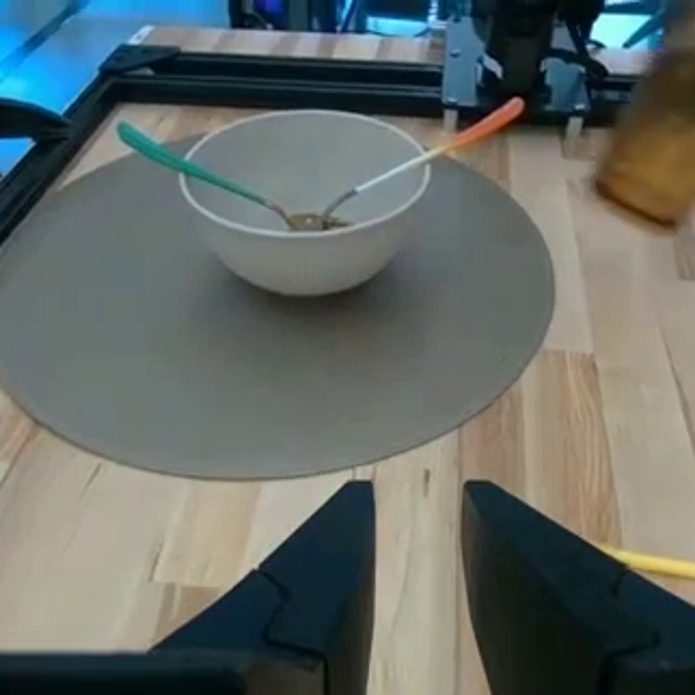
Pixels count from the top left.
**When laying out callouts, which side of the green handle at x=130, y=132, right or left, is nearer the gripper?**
right

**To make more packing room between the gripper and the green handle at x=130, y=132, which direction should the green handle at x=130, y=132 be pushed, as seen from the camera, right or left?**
left

